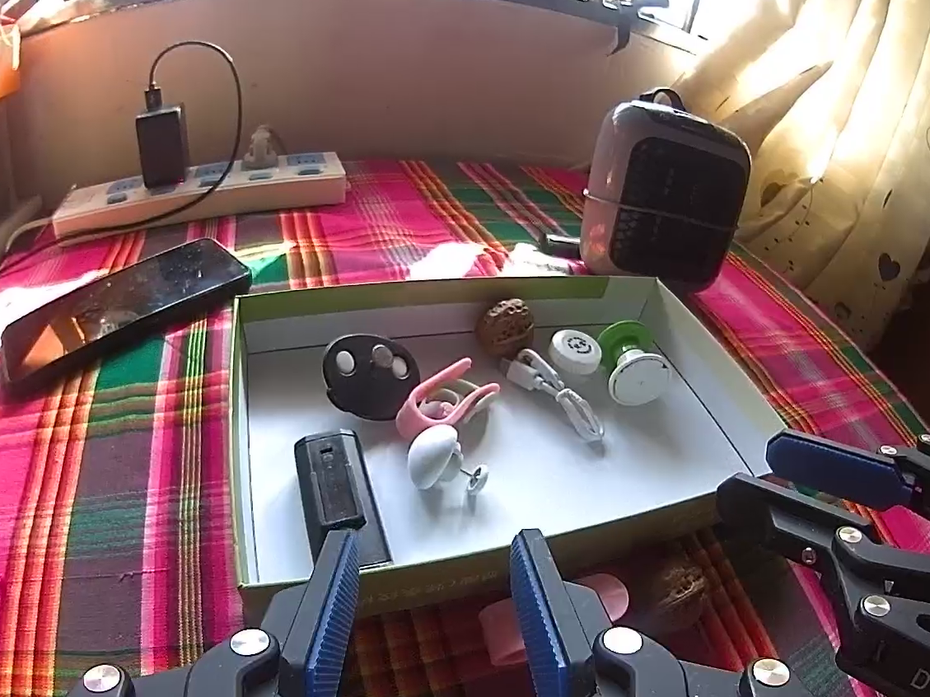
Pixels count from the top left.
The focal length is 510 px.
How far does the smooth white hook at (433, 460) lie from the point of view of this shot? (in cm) Around 18.6 centimetres.
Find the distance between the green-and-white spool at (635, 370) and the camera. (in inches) The camera is 9.2 inches from the green-and-white spool at (635, 370).
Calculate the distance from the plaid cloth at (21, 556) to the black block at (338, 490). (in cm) Around 14.1 centimetres.
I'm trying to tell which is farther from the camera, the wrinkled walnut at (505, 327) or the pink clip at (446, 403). The more distant is the wrinkled walnut.
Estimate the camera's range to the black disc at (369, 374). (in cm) It's roughly 21.9 centimetres from the lens.
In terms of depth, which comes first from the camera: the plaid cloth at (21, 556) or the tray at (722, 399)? the plaid cloth
